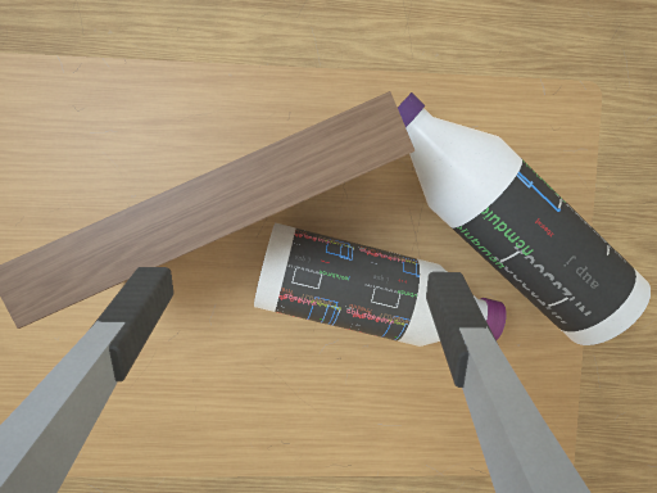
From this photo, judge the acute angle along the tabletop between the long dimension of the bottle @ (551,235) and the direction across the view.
~42 deg.
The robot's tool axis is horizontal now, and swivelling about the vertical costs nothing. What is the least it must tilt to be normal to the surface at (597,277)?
~86 deg.
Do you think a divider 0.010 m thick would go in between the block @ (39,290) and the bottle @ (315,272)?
No.
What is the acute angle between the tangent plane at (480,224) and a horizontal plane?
~44 deg.
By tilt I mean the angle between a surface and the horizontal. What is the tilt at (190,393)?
~0 deg.
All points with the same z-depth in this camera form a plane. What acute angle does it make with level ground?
~6 deg.
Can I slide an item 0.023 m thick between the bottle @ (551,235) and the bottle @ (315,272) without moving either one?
No.
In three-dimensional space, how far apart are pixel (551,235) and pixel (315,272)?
~0.156 m.
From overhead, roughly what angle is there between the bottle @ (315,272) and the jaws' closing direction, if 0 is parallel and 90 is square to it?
~13 deg.
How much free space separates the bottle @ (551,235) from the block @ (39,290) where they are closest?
~0.012 m.
